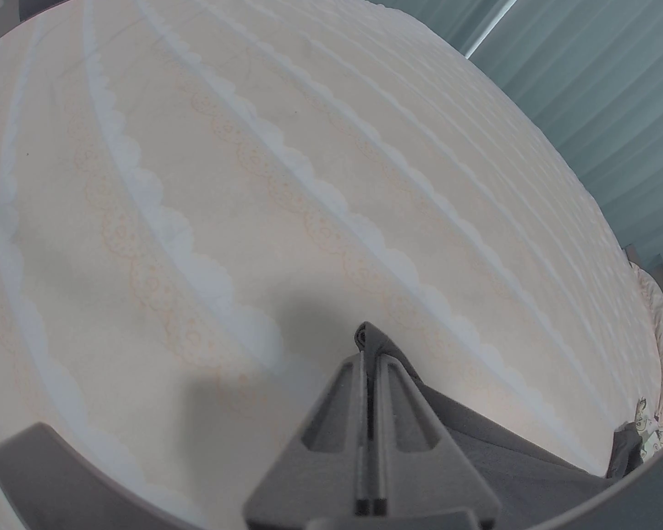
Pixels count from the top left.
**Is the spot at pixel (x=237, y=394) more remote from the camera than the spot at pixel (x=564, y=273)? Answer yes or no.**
No

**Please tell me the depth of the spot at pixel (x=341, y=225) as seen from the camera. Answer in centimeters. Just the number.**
12.8

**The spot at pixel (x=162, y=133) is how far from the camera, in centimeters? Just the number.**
11.0

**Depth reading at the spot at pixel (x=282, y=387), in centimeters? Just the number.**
9.1

